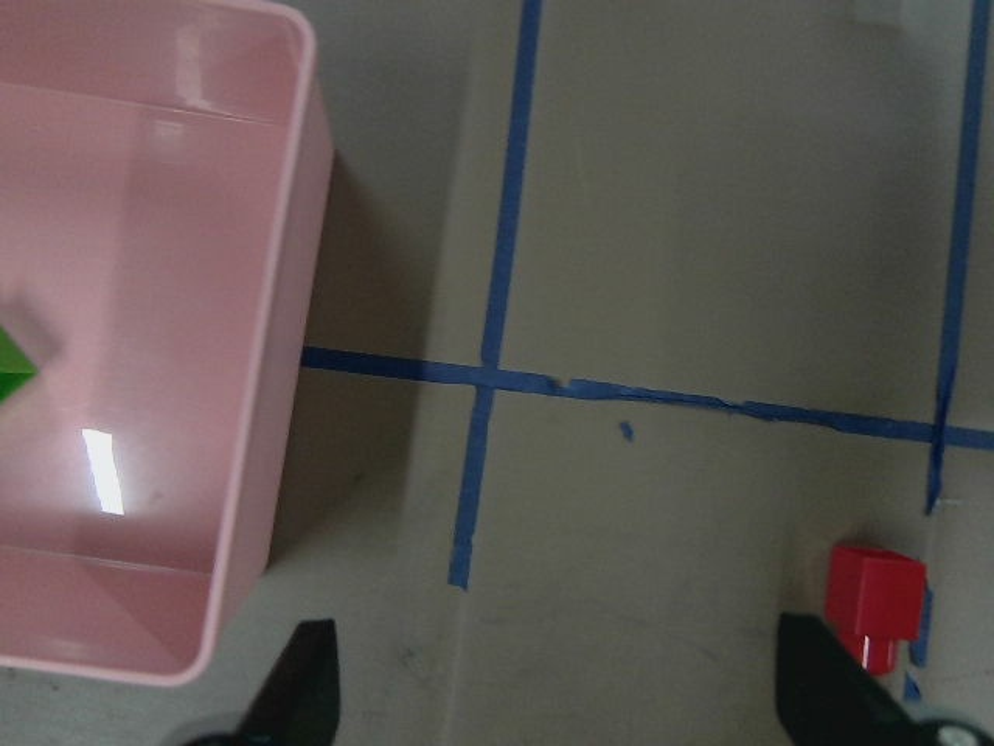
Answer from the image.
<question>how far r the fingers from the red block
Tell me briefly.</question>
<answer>Looks like 9.7 inches.</answer>
